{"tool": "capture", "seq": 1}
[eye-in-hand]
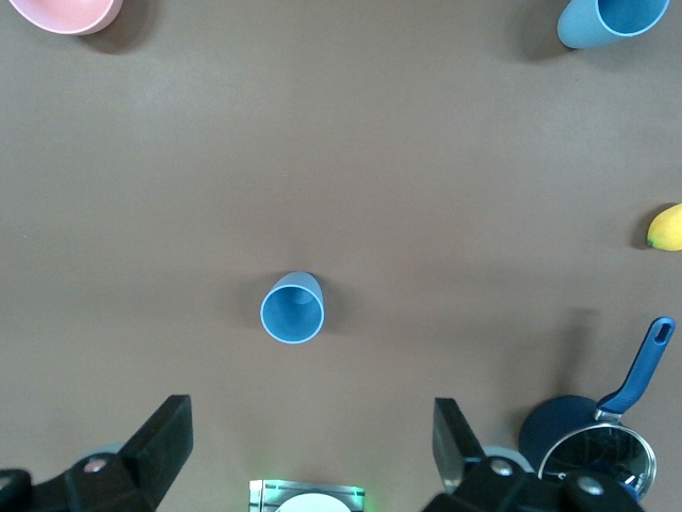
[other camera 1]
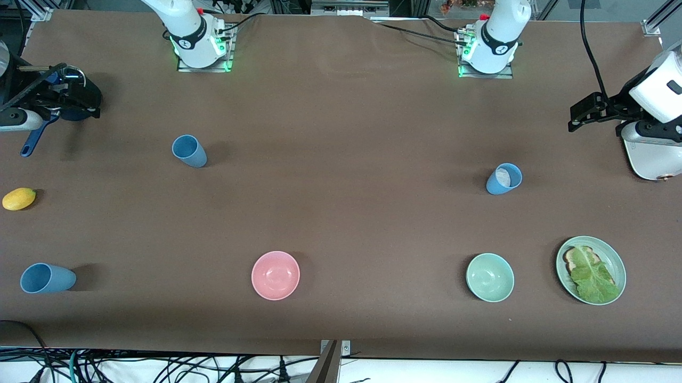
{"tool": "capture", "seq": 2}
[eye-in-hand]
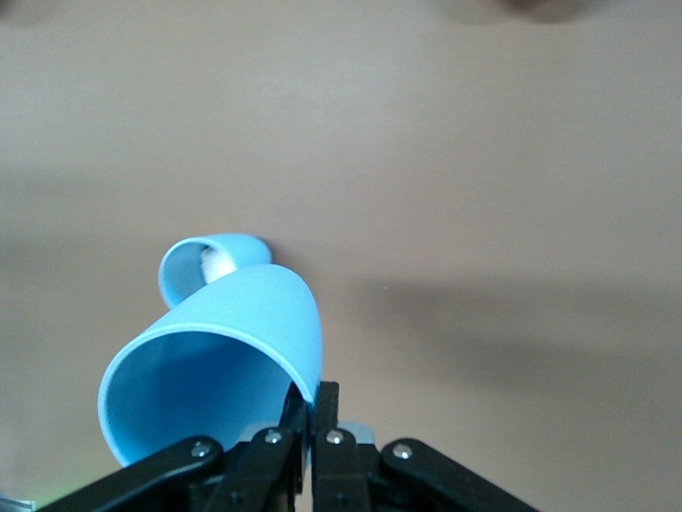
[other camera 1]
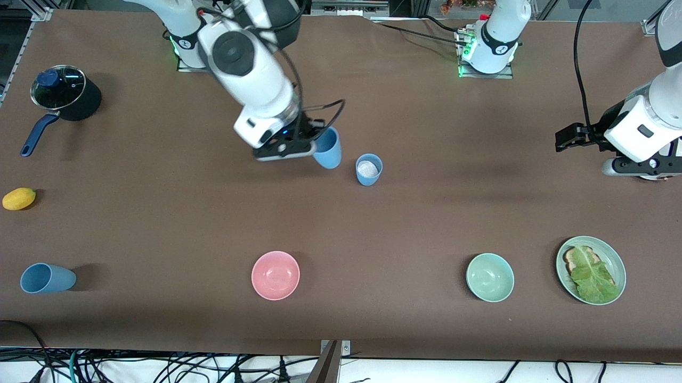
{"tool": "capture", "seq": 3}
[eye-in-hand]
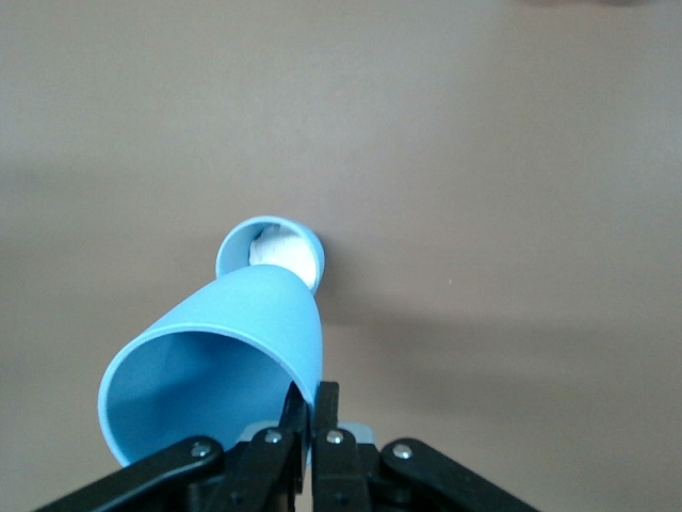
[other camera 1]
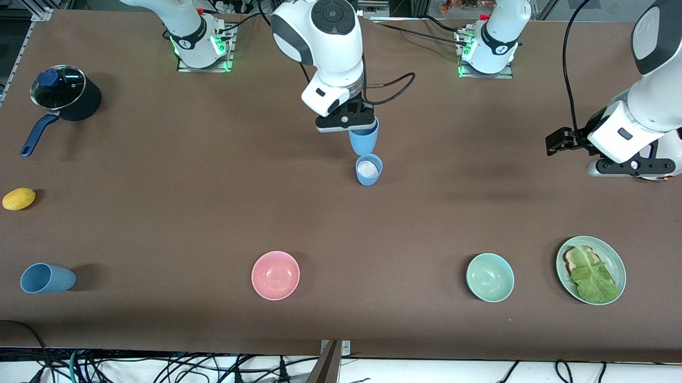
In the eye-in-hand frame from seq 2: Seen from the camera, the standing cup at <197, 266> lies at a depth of 413mm.
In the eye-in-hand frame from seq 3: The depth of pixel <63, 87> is 412mm.
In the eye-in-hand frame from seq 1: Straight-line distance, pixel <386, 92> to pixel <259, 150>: 188mm.
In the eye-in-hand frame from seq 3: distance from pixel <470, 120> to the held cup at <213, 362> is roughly 312mm
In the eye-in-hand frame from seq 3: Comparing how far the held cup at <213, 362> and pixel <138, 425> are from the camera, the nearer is pixel <138, 425>.
